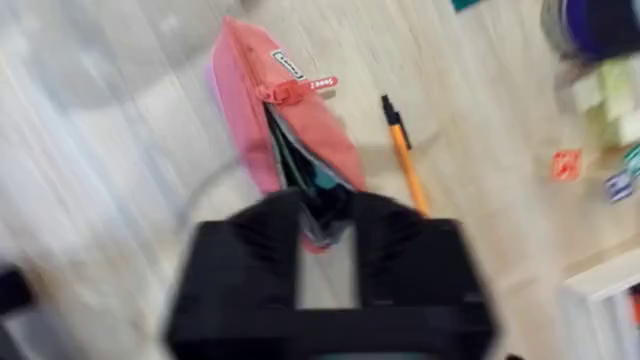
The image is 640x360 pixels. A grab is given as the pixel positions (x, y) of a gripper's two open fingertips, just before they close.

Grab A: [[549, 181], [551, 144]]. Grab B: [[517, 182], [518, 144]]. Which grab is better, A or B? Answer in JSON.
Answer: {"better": "A", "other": "misses"}

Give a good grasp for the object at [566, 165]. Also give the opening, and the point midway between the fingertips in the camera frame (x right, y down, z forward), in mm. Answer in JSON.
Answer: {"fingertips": [[536, 186], [566, 141]], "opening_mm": 60, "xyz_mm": [254, -12, 410]}

